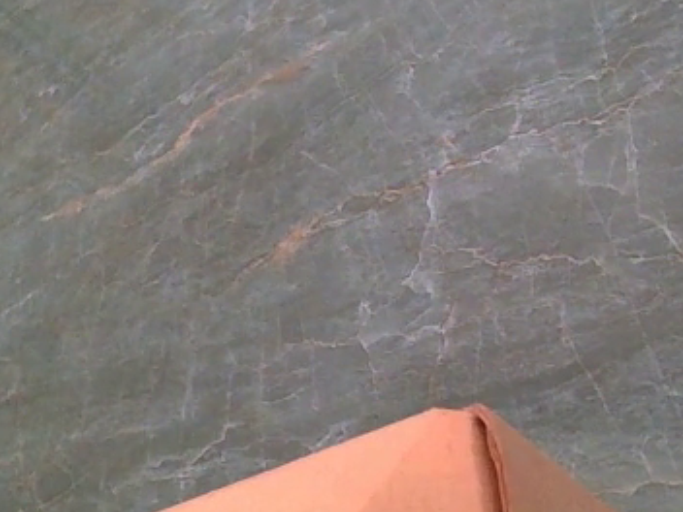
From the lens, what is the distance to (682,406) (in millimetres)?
176

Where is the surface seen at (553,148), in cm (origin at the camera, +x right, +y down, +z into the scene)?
(6.9, -3.5, 24.1)

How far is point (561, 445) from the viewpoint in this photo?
0.190m

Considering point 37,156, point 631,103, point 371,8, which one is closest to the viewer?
point 631,103

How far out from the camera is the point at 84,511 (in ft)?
0.944

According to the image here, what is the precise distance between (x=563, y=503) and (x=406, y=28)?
0.254m

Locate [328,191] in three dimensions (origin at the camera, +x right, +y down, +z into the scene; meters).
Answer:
(-0.004, -0.025, 0.296)

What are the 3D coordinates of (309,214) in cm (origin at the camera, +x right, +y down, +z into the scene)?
(-1.2, -1.6, 29.5)

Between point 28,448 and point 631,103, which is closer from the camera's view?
point 631,103

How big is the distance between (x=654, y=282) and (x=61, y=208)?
31.7cm

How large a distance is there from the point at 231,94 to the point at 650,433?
0.859 feet

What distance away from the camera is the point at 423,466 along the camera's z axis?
0.304ft

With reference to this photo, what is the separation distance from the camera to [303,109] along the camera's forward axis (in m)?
0.332

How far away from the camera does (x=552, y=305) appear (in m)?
0.213

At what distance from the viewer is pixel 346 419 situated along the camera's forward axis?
236mm

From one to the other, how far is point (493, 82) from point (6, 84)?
0.396 m

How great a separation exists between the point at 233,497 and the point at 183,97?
315mm

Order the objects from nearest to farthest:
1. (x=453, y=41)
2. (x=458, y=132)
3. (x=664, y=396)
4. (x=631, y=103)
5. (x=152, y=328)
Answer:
(x=664, y=396), (x=631, y=103), (x=458, y=132), (x=453, y=41), (x=152, y=328)

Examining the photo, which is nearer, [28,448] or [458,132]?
[458,132]

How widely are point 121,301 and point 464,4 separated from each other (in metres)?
0.191

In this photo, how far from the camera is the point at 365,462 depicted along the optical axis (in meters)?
0.100

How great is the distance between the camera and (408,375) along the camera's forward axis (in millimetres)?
231

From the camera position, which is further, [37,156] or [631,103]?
[37,156]
